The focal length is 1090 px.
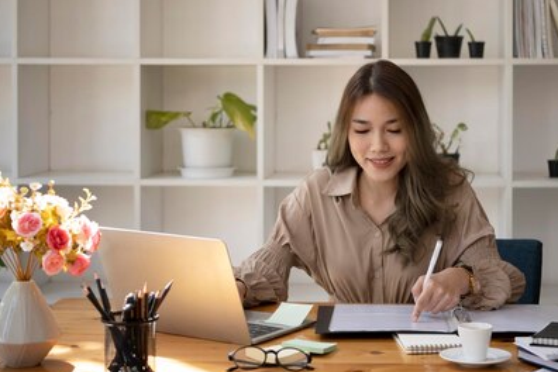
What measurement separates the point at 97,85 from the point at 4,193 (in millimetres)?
2326

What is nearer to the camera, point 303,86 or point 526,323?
point 526,323

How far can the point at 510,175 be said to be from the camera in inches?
156

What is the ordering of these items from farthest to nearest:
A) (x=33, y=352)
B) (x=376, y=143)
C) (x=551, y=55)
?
(x=551, y=55) → (x=376, y=143) → (x=33, y=352)

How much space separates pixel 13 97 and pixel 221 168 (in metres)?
0.85

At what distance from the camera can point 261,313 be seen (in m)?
2.56

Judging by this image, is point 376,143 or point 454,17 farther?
point 454,17

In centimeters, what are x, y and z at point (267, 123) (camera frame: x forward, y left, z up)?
(405, 4, 23)

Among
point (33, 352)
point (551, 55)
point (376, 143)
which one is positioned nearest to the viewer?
point (33, 352)

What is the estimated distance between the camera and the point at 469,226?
2.80m

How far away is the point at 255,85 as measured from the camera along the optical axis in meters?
4.35

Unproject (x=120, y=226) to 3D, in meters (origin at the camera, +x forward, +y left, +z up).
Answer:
(4.43, 0.64, -0.16)

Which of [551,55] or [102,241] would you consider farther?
[551,55]

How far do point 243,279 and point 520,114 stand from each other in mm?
2043

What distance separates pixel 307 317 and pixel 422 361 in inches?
16.1

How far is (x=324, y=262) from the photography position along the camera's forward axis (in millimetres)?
2947

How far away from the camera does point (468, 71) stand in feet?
14.1

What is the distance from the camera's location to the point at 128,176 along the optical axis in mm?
4099

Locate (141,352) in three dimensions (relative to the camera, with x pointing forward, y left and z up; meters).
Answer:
(2.01, 0.25, -0.31)

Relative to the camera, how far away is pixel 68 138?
14.6 feet

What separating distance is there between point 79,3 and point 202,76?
0.58 meters

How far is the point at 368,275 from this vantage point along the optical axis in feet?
9.54

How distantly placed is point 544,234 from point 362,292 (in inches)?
65.4
